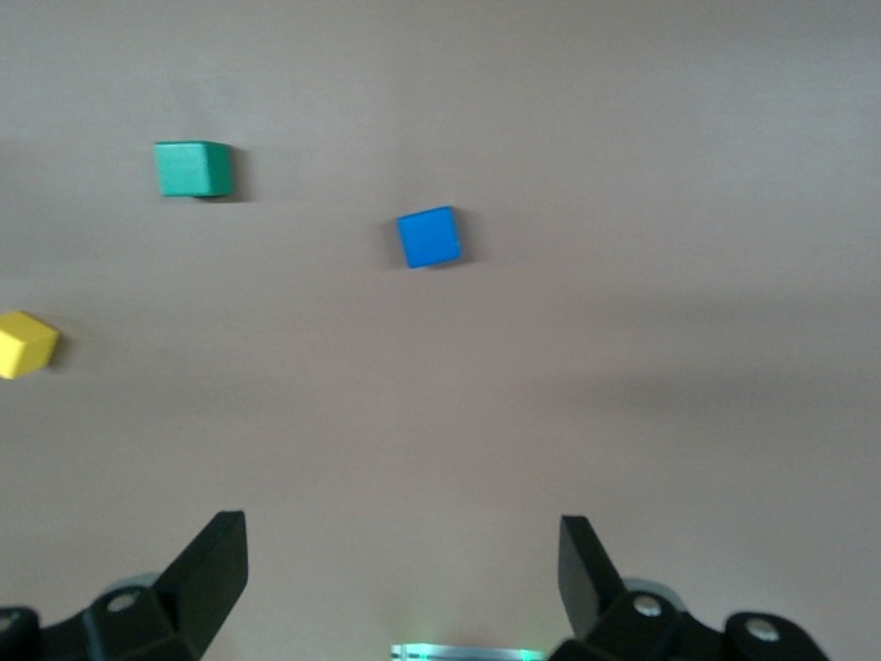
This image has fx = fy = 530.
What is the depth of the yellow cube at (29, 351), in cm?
60.7
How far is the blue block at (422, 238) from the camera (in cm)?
51.0
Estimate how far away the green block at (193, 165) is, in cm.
48.2
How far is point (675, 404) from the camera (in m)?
0.578
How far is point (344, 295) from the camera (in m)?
0.569
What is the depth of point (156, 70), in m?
0.520
